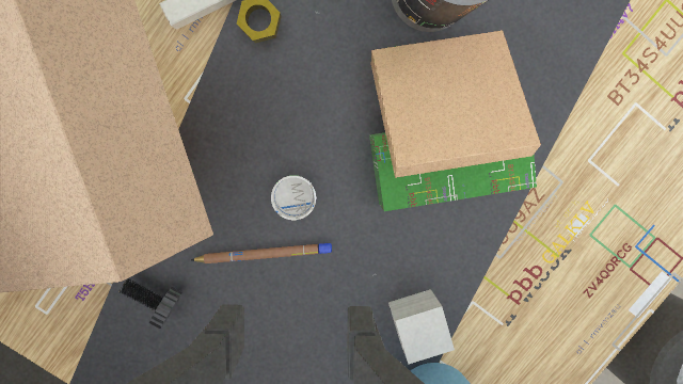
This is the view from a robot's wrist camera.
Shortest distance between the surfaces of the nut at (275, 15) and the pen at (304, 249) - 145mm
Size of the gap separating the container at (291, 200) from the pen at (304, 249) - 23mm
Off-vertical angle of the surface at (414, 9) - 0 degrees
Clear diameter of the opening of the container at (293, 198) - 29mm
